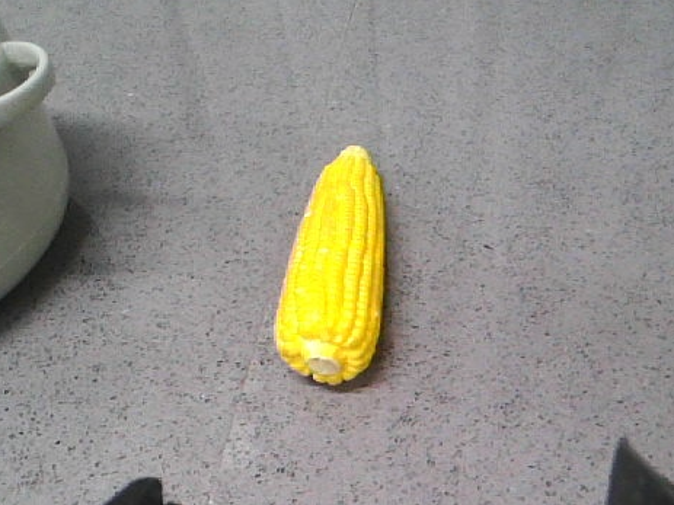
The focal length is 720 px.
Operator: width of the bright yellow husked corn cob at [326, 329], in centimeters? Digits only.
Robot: 4.9
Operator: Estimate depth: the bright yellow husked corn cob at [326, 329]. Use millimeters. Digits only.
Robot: 336
